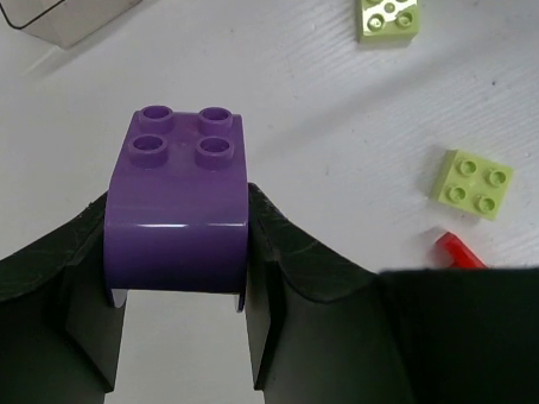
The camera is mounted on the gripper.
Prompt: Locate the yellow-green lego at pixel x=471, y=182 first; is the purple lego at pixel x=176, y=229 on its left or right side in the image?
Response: left

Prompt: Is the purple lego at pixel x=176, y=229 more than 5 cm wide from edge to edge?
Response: no

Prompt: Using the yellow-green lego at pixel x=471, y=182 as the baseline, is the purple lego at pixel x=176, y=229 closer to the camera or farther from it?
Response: closer

